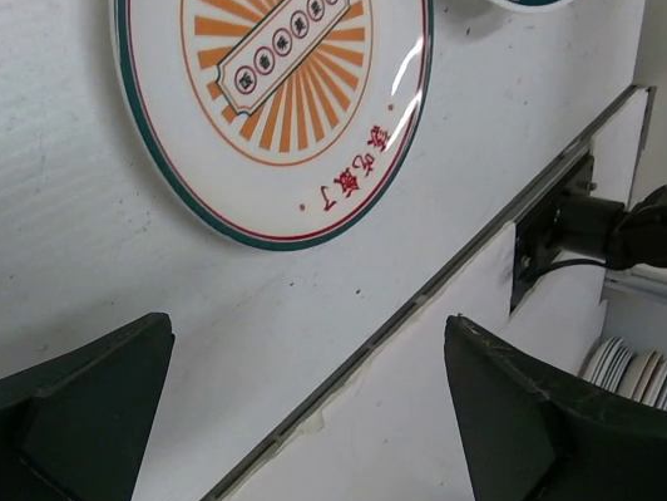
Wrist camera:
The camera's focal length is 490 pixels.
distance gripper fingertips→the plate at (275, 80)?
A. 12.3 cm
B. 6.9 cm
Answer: A.
